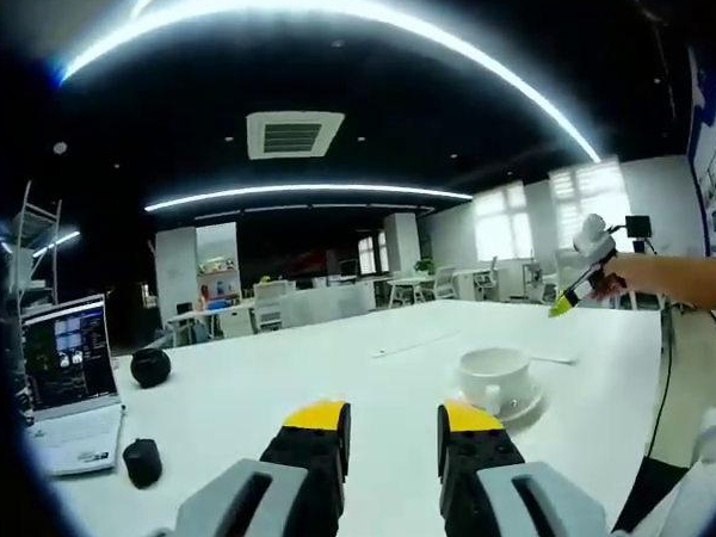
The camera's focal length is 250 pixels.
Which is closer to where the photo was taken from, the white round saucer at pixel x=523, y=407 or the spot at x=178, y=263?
white round saucer at pixel x=523, y=407

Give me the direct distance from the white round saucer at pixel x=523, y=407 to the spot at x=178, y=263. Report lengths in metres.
5.76

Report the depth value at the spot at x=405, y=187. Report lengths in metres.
4.55

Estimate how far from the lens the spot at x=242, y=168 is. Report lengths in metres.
2.97

